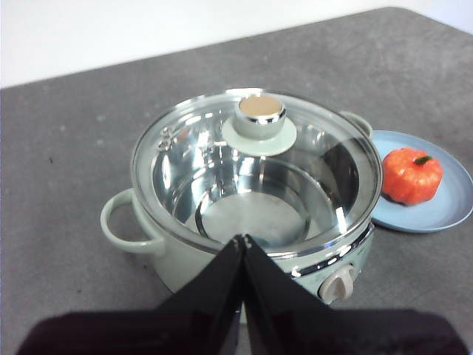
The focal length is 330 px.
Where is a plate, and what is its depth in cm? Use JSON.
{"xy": [451, 206], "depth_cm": 45.5}
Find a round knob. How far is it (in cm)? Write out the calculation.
Position in the image: (259, 121)
Edges: (238, 112), (283, 122)
Apparent span = sqrt((283 - 238)^2 + (122 - 112)^2) = 46 px
True span ≈ 4.0 cm
Depth = focal length * true span / apparent span = 330 * 4.0 / 46 = 28.7 cm
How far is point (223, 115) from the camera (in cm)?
40.4
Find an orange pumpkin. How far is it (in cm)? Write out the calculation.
Position in the image: (412, 173)
Edges: (411, 204), (413, 149)
Apparent span = sqrt((413 - 411)^2 + (204 - 149)^2) = 55 px
True span ≈ 7.6 cm
Depth = focal length * true span / apparent span = 330 * 7.6 / 55 = 45.6 cm
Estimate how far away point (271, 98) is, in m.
0.301
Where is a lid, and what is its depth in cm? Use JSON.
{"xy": [293, 196], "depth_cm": 42.1}
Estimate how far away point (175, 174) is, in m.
0.366
